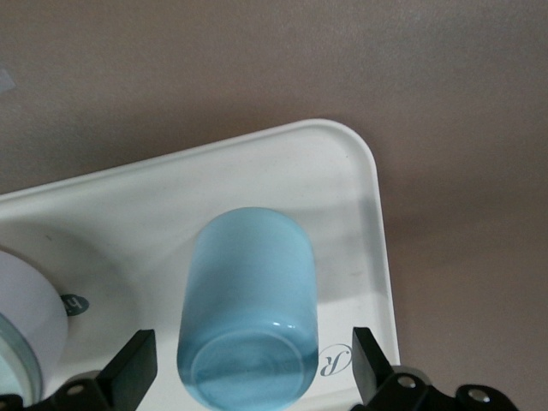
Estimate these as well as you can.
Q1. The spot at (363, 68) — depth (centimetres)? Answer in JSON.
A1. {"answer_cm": 17.2}

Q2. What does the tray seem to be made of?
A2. Probably smooth plastic

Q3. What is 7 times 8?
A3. 56

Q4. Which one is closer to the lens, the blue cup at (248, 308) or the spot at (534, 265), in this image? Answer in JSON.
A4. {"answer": "blue cup at (248, 308)"}

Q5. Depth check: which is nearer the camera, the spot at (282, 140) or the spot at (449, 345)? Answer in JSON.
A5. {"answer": "spot at (282, 140)"}

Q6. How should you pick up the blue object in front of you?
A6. Close your fingers gently around its smooth sides and lift it straight up, without squeezing too hard.

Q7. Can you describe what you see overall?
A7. I see a white tray with rounded corners on a brownish surface, with a light blue cylindrical cup on it. Part of another pale round object shows at the left edge, and my two dark gripper fingers reach in from the bottom.

